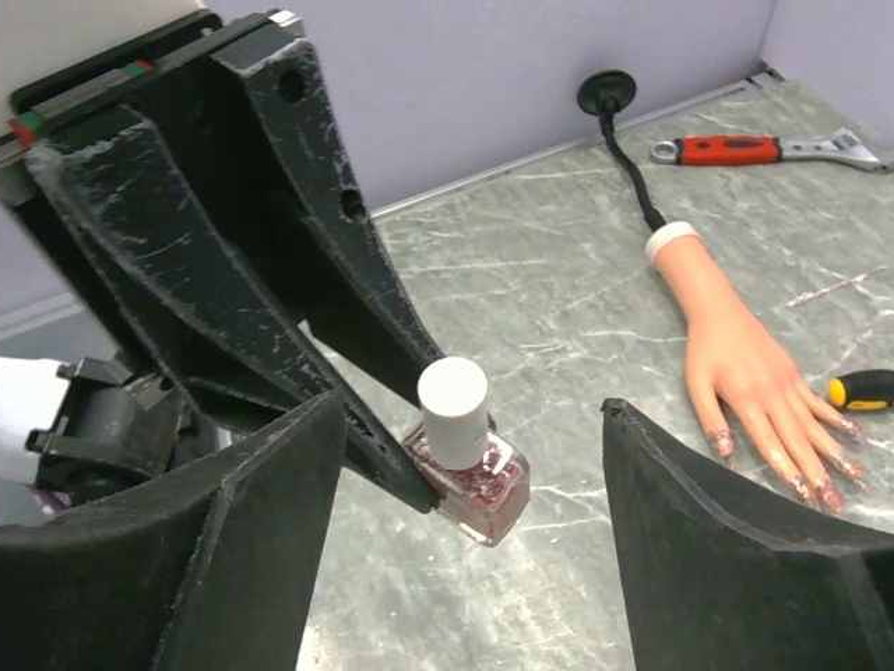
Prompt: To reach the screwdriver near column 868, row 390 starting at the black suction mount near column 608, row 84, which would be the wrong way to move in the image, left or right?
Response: left

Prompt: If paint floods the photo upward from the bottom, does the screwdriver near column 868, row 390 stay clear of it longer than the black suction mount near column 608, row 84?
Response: no

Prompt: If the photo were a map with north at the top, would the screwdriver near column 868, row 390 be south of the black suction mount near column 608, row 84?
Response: yes

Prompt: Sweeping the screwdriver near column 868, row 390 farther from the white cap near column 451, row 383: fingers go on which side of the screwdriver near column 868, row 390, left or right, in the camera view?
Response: left

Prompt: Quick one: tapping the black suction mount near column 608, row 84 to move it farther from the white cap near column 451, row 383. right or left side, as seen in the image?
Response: left

